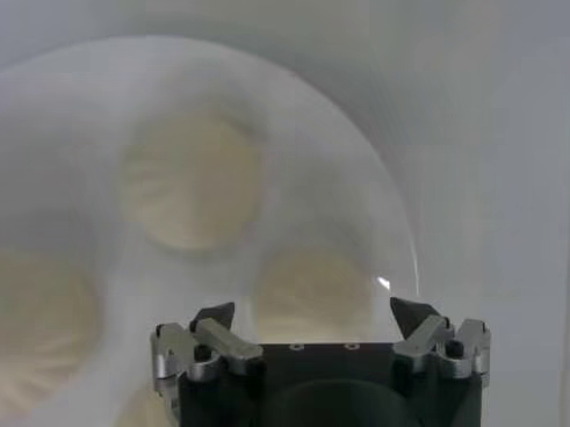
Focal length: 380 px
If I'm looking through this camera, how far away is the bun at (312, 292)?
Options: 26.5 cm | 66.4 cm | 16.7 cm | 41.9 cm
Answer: 26.5 cm
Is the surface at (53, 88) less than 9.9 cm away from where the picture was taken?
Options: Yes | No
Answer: No
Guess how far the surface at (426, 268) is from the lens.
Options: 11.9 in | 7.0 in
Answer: 11.9 in
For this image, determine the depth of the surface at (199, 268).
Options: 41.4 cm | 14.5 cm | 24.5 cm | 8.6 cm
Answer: 24.5 cm
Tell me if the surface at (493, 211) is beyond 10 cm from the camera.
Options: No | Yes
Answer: Yes
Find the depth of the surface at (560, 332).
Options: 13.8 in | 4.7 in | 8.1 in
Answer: 13.8 in
